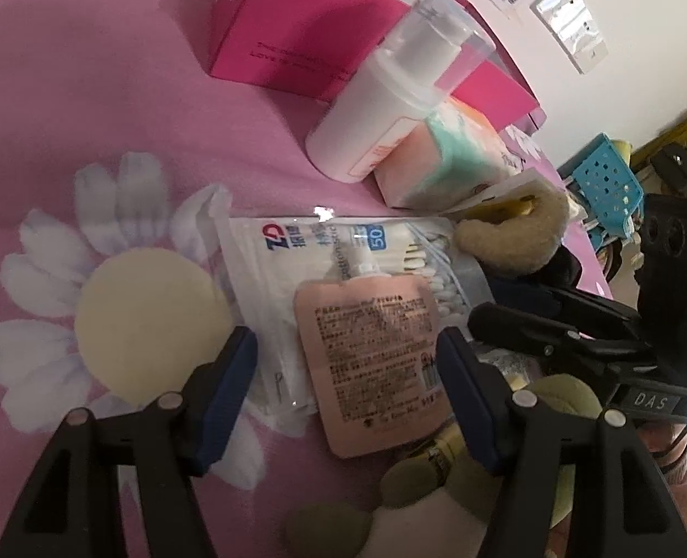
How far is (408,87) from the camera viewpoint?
0.14 m

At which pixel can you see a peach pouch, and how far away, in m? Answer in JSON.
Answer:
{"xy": [370, 348], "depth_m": 0.142}

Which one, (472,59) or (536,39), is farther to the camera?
(536,39)

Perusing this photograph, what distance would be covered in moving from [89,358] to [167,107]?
12.6 cm

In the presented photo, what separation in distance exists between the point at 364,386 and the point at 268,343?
4.3 centimetres

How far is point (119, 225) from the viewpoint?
0.11 metres

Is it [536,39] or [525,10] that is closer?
[525,10]

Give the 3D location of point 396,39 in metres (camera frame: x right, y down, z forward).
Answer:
(0.025, -0.109, 0.126)

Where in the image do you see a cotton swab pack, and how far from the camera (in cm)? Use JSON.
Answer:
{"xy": [304, 255], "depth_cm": 15.0}

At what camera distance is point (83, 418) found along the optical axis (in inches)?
2.56

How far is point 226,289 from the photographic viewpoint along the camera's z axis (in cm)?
12.9

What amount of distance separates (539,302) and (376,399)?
0.386ft

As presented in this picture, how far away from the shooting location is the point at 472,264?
19.3cm

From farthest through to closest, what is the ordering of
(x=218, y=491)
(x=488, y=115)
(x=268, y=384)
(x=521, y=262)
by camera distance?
(x=488, y=115) → (x=521, y=262) → (x=268, y=384) → (x=218, y=491)

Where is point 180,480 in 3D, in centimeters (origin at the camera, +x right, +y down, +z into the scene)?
(-3.2, 4.1, 5.4)

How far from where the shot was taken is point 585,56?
408mm

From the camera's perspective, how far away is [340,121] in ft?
0.53

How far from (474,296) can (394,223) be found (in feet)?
0.20

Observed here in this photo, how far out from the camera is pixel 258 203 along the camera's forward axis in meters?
0.15
